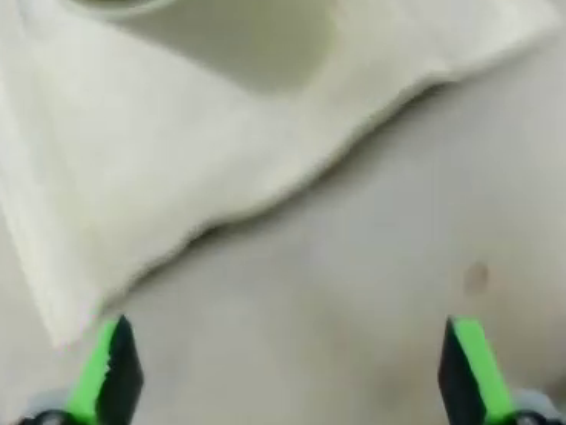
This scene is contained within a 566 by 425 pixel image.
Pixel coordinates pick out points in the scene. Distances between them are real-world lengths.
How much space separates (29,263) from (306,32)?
252 mm

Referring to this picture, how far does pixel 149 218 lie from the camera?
326mm

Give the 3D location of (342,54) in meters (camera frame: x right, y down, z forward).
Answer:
(0.033, -0.087, 0.299)

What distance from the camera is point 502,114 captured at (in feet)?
0.905

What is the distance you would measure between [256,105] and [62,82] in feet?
0.483

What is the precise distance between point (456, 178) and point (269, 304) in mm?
124

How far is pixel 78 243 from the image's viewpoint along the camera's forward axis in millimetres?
331

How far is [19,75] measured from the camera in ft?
1.188

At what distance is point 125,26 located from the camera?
171 millimetres

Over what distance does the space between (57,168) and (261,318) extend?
0.549ft

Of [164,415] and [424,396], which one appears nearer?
[424,396]

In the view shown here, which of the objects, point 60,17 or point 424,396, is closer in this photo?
point 424,396

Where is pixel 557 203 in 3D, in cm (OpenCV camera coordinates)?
(14.3, -0.3, 26.5)

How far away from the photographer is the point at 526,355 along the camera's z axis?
267mm

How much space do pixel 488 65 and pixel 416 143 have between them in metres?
0.059

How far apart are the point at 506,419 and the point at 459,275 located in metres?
0.189

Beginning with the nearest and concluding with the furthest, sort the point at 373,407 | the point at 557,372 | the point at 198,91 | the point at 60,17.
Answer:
the point at 557,372
the point at 373,407
the point at 198,91
the point at 60,17

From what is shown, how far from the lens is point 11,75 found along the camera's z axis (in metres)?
0.360

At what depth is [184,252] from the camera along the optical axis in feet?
1.078

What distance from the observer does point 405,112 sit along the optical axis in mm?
292

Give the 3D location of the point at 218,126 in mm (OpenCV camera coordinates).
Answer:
(-37, -50, 319)

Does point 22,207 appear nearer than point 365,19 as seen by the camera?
No

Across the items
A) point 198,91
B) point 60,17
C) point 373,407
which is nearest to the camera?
point 373,407
